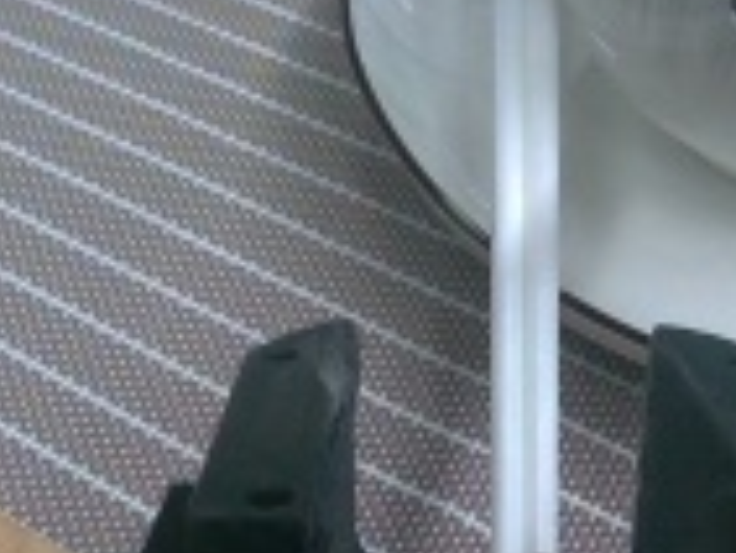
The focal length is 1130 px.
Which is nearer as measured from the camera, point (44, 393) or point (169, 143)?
point (44, 393)

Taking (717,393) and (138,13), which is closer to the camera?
(717,393)

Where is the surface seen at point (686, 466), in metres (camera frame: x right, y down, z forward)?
(0.026, 0.015, 0.089)

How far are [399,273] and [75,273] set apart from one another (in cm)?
6.1

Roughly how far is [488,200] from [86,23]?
0.372 feet

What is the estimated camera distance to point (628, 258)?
207 mm

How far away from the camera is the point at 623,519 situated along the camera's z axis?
0.183m

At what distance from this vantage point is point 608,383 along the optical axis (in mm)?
199

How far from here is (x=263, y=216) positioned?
0.732ft

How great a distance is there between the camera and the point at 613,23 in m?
0.181

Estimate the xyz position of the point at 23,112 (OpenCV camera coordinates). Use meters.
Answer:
(-0.071, -0.034, 0.241)

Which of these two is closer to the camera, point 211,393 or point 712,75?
point 712,75

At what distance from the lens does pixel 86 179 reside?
229 mm

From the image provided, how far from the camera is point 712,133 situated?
182 mm

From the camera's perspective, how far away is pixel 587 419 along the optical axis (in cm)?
19.4

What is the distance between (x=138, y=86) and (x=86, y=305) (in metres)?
0.058

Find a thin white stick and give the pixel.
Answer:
[524, 153]

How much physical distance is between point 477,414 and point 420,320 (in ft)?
0.072
